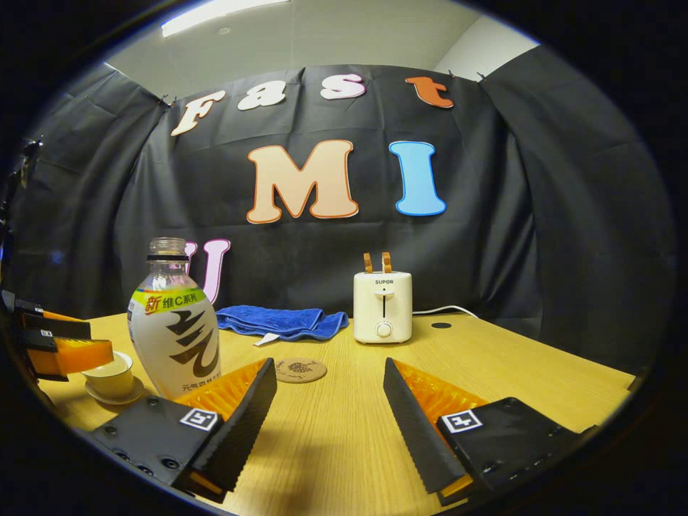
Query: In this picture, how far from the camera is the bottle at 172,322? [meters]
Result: It's 0.112m away.
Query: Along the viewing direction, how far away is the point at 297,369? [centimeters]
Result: 35.0cm or so.
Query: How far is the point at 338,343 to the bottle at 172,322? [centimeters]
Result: Straight line: 42.8cm.
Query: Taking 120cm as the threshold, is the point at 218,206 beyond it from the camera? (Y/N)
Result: N
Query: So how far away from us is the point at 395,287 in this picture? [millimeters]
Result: It's roughly 451mm from the lens.
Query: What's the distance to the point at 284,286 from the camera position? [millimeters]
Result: About 742mm.
